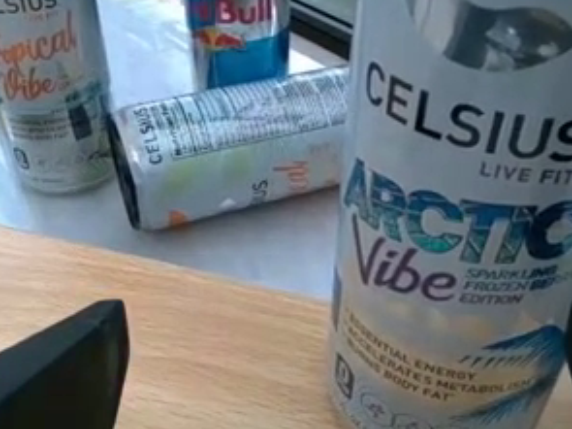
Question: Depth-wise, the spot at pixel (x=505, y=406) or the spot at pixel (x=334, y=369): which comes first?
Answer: spot at pixel (x=505, y=406)

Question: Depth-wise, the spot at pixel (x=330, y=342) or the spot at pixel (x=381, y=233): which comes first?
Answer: spot at pixel (x=381, y=233)

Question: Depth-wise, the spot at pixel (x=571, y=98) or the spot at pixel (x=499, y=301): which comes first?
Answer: spot at pixel (x=571, y=98)

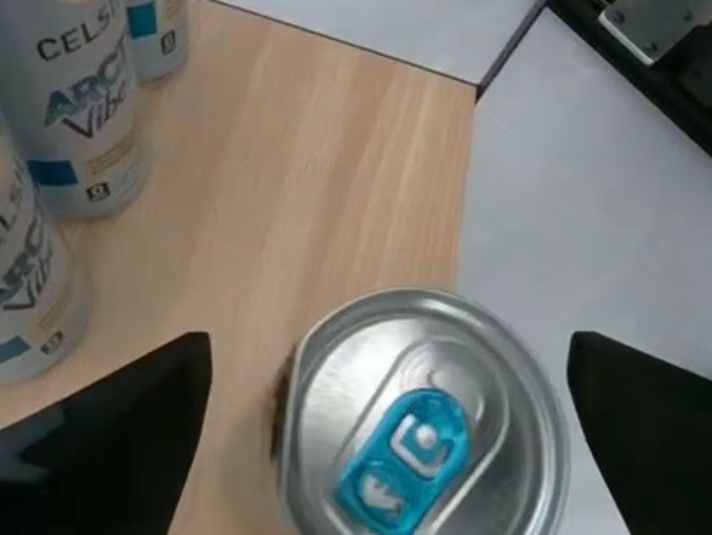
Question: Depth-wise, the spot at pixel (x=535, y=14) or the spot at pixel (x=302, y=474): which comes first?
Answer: spot at pixel (x=302, y=474)

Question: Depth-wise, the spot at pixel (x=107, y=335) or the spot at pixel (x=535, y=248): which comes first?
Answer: spot at pixel (x=107, y=335)

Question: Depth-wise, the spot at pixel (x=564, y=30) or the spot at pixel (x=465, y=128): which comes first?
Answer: spot at pixel (x=465, y=128)

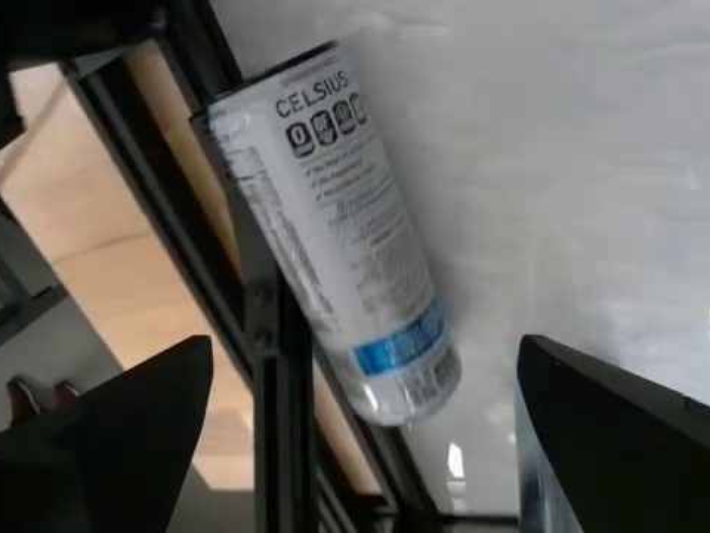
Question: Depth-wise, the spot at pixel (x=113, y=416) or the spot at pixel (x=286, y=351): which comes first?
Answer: spot at pixel (x=113, y=416)

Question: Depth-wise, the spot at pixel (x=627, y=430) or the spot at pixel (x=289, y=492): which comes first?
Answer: spot at pixel (x=627, y=430)

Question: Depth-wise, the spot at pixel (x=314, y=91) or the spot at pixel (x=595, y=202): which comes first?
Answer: spot at pixel (x=314, y=91)

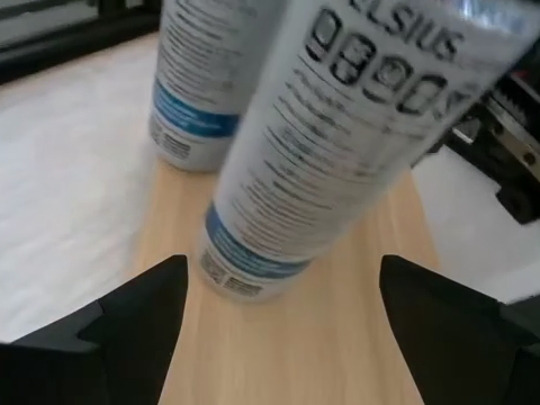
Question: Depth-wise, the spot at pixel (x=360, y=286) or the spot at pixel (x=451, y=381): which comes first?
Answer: spot at pixel (x=451, y=381)

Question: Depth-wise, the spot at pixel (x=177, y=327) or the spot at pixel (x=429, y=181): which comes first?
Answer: spot at pixel (x=177, y=327)

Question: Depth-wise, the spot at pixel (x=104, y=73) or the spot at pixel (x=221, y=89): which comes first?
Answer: spot at pixel (x=221, y=89)

